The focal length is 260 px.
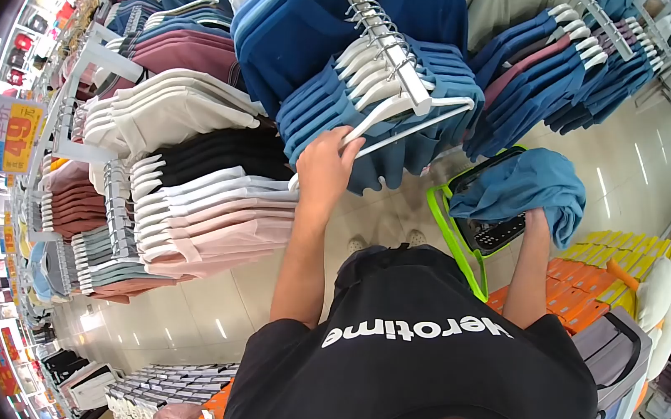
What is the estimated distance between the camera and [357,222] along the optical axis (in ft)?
5.012

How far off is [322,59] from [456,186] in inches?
32.89

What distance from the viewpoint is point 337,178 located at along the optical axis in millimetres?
352

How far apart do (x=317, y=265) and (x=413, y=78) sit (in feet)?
0.954

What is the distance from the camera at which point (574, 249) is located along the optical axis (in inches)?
44.98

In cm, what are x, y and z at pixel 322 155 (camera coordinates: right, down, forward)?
(-1.8, -7.6, 35.3)

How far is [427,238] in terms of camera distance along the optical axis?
1418 millimetres

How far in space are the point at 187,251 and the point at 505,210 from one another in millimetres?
721

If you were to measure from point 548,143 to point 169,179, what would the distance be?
6.698 feet

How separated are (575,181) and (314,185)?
46.5 cm

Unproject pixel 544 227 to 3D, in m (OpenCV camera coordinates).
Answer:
(0.377, 0.033, 0.345)

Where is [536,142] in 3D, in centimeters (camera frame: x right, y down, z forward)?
(138.5, -47.5, 131.4)

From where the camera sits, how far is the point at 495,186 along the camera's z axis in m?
0.521

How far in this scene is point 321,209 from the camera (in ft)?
1.166

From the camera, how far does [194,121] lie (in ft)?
1.580

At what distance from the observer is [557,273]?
103.3 cm

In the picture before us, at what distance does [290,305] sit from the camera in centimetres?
38.0
